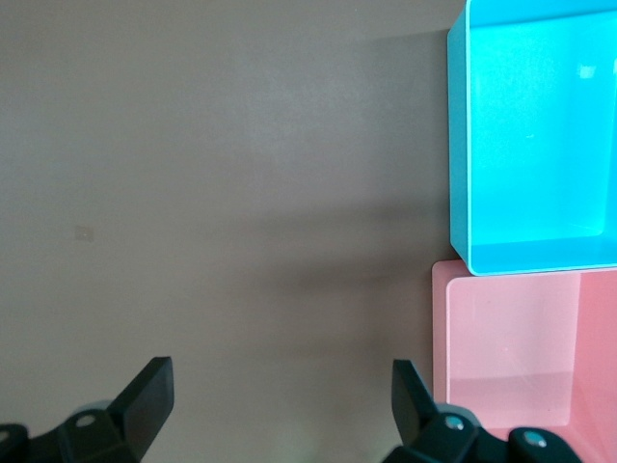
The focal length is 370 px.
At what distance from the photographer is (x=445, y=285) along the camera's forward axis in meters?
0.477

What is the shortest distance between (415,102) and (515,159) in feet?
0.538

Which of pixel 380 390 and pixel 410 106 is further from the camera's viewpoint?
pixel 380 390

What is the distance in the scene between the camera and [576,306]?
1.851ft

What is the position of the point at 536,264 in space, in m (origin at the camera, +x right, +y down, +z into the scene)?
(0.285, 0.040, 0.467)

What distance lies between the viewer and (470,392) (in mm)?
603

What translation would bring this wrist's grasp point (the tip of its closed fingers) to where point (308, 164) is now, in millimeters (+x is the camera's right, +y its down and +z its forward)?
(8, -157, 367)

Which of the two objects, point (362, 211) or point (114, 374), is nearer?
point (362, 211)

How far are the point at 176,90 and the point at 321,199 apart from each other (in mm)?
252

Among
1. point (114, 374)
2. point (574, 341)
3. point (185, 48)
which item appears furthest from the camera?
point (114, 374)

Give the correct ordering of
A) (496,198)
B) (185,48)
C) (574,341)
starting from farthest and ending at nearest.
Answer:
(574,341)
(496,198)
(185,48)

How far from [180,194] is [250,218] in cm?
10.8

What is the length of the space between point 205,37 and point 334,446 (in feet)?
2.185

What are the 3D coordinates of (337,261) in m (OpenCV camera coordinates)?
(0.040, 0.043, 0.561)

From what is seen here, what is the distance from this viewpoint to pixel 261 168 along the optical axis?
53.5 cm

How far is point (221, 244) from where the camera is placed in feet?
1.847

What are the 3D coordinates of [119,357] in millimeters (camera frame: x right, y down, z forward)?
(-320, 207, 617)

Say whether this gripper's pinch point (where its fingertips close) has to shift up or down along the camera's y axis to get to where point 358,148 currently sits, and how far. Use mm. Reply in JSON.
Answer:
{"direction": "up", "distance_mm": 179}

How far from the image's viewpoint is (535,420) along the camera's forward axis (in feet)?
2.003

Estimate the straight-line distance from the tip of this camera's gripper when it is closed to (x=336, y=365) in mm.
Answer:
465

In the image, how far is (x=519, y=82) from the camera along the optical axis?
498 millimetres

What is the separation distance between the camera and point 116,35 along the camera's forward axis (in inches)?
19.69

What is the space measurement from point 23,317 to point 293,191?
48.7cm

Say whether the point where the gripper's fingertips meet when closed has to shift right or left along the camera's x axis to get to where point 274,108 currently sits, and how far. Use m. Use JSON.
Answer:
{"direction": "left", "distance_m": 0.040}

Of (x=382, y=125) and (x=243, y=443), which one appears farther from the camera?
(x=243, y=443)

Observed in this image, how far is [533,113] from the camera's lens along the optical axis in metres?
0.506

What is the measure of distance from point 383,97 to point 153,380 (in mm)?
472
